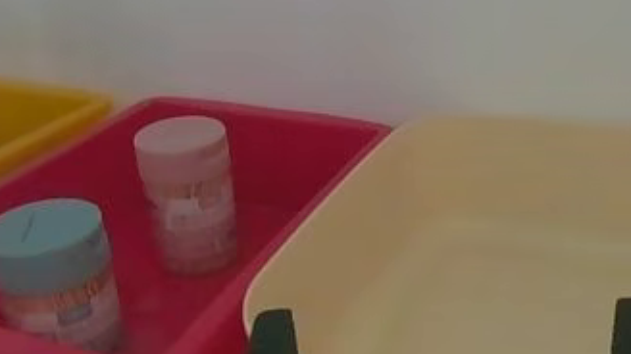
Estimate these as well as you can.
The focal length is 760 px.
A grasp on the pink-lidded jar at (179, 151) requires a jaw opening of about 4.4 cm.
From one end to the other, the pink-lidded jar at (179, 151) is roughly 8.9 cm.
